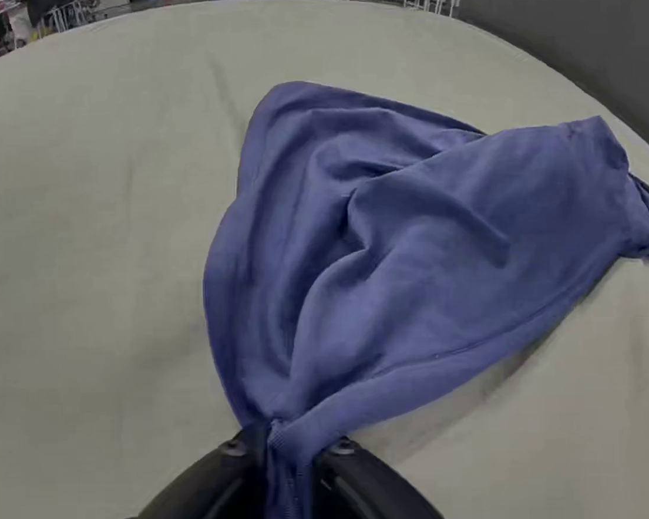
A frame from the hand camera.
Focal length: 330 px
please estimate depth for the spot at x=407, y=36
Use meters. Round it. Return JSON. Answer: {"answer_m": 0.65}
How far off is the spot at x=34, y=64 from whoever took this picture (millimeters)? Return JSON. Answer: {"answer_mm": 490}
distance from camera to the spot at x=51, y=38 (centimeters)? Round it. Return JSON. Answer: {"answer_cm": 68}
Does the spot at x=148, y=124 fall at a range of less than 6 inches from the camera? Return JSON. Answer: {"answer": false}
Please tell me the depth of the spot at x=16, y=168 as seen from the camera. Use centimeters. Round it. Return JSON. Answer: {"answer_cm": 24}
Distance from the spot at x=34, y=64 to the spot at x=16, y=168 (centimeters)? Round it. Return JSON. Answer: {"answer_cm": 57}
